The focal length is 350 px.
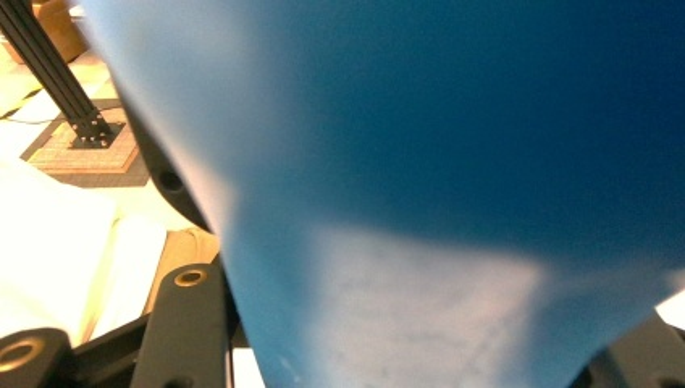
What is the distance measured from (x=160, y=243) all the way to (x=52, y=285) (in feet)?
0.397

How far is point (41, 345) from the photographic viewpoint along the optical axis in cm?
6.3

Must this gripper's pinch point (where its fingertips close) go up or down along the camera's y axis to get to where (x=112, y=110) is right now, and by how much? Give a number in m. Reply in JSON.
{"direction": "up", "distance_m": 0.381}

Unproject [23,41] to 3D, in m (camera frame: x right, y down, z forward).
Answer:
(-1.052, -0.502, 1.154)

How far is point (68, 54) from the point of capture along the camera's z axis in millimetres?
1953

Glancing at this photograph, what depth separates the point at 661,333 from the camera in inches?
2.47

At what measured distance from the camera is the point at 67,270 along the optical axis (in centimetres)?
29.4

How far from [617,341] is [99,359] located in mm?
99

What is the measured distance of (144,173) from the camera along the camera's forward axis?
4.268 ft

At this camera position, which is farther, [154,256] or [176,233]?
[176,233]

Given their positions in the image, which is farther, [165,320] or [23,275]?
[23,275]

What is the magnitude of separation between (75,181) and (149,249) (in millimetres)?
1177

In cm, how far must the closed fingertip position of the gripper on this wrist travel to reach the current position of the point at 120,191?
138.9

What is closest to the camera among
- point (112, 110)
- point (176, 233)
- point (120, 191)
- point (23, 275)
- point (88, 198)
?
point (23, 275)

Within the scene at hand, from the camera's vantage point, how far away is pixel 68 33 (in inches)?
75.87

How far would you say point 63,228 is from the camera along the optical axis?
0.305 metres

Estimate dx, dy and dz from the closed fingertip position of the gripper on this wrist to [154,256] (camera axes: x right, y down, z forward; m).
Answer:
(-0.213, 0.062, 0.268)

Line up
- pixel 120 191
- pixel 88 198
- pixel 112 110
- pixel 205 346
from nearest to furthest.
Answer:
1. pixel 205 346
2. pixel 88 198
3. pixel 120 191
4. pixel 112 110

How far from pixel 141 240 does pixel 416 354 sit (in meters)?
0.392

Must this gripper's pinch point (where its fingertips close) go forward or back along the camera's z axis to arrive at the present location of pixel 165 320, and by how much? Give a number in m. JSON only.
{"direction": "back", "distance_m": 0.046}

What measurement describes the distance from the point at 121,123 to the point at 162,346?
1740mm

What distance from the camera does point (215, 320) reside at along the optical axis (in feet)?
0.220

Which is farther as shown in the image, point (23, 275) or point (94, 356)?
point (23, 275)

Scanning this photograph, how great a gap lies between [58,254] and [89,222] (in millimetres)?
42

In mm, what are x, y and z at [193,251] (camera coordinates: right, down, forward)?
(-171, 67, 401)

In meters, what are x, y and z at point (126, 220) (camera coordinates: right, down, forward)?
(-0.238, 0.030, 0.386)

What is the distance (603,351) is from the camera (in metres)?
0.062
